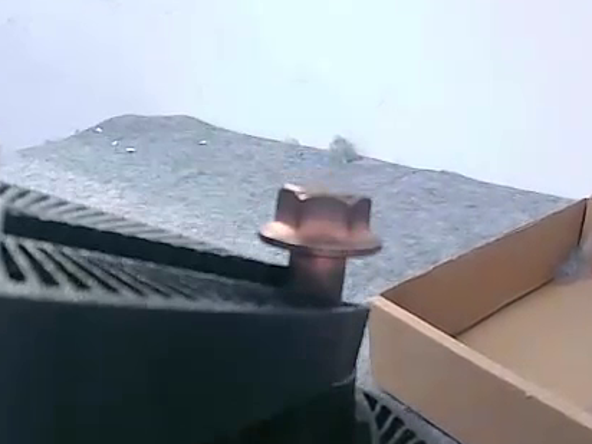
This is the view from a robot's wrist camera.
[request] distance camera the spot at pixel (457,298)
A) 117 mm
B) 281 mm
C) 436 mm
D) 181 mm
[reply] B
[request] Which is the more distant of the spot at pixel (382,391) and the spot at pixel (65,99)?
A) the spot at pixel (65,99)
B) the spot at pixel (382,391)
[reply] A
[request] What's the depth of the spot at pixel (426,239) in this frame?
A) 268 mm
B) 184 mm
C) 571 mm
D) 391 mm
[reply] D
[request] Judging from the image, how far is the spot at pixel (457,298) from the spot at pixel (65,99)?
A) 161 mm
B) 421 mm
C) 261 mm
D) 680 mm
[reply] D
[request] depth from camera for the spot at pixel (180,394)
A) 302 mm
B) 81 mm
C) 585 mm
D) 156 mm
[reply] B
